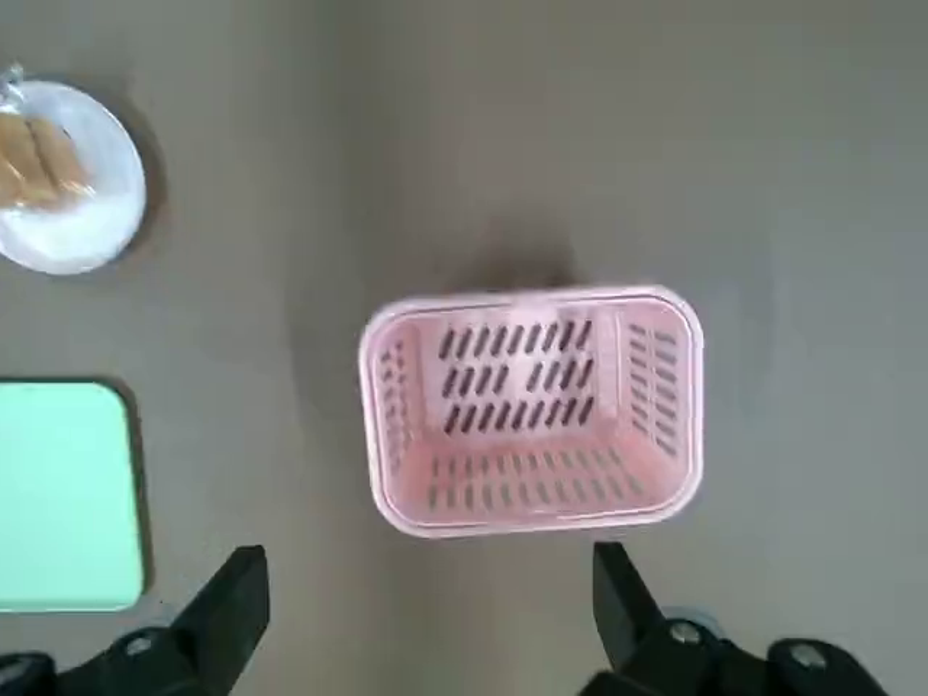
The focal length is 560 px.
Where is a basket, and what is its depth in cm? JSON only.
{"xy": [529, 406], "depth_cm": 61.0}
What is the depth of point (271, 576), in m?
0.642
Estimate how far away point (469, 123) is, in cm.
56.3
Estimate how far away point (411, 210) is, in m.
0.577
